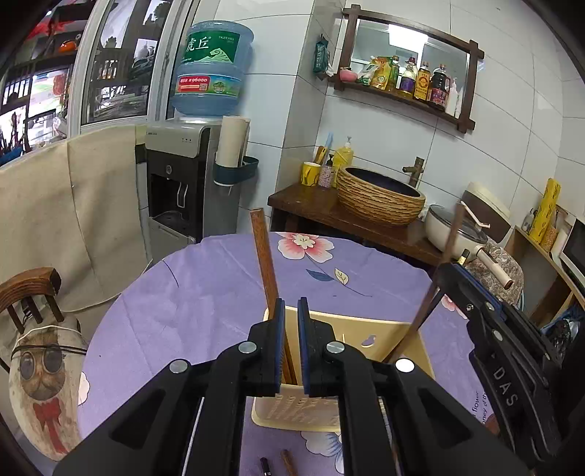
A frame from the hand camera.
(1) Which has the lower depth value, the point at [231, 240] or the point at [348, 179]?
Solution: point at [231, 240]
(2) Depth comparison between the point at [418, 386] and the point at [159, 342]: which is farther?
Solution: point at [159, 342]
(3) What depth does the camera see the point at [311, 221] at? Answer in cm. A rough figure will do.
Solution: 86
(4) the point at [280, 217] vs the point at [222, 274], which is further away
Solution: point at [280, 217]
(5) Between the point at [231, 240] and the point at [222, 274], what's the distance? Answer in cm. A rough figure will do.
Solution: 11
(6) Could you tell me how far apart the point at [311, 221] and the point at [280, 217] really are? Answer in cm. A rough figure will do.
Solution: 14
